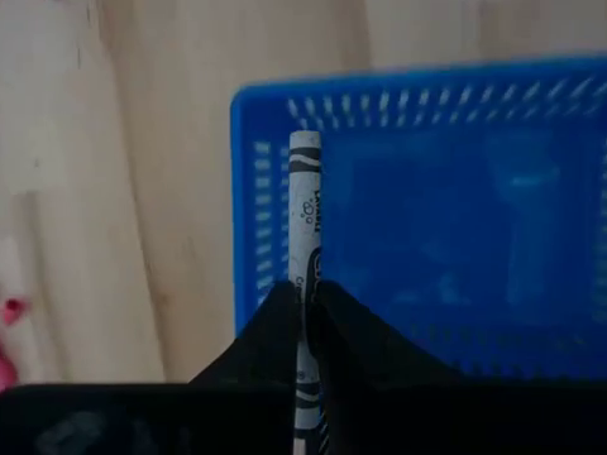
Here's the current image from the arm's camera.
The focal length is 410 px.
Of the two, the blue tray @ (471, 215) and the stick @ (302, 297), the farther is the blue tray.
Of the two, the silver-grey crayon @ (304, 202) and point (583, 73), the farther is point (583, 73).
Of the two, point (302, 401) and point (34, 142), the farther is point (34, 142).
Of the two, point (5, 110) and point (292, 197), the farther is point (5, 110).
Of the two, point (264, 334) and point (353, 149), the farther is point (353, 149).
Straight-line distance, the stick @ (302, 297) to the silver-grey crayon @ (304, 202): 0.9 inches.
